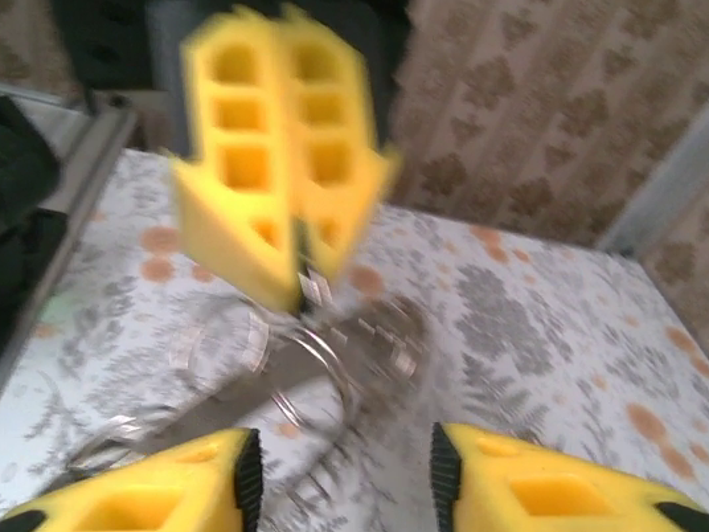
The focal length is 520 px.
the spot at (117,77) depth estimate ... 5.6 inches
3D distance between the spot at (586,0) and the spot at (539,82) ... 4.0 inches
depth reading for the spot at (255,117) ... 4.4 inches
distance from camera to the spot at (617,122) ... 27.2 inches
